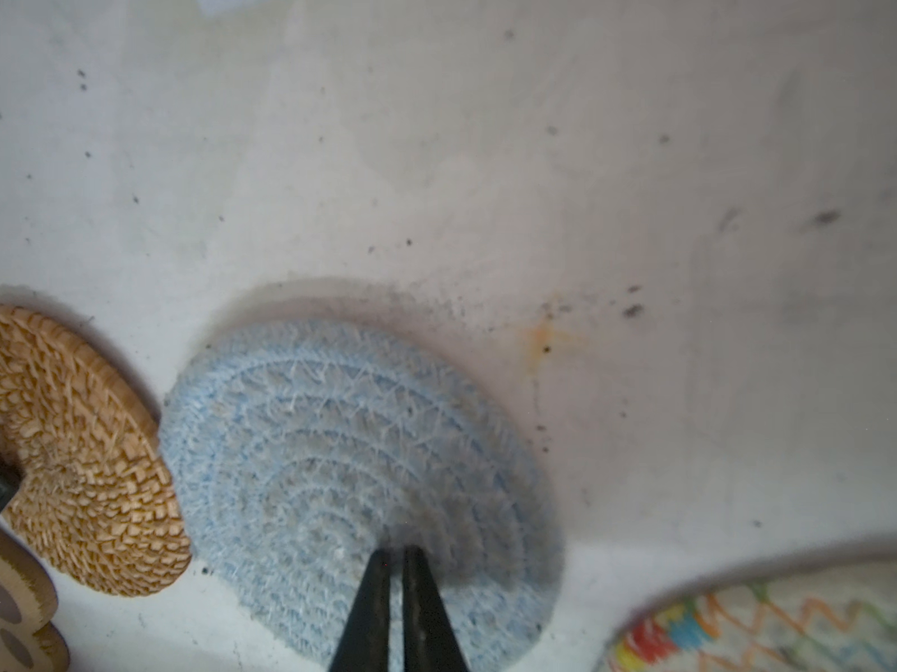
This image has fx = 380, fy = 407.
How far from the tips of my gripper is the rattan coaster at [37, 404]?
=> 0.120 metres.
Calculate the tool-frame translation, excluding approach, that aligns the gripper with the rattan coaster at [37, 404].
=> 0.112 metres to the left; 0.021 metres up.
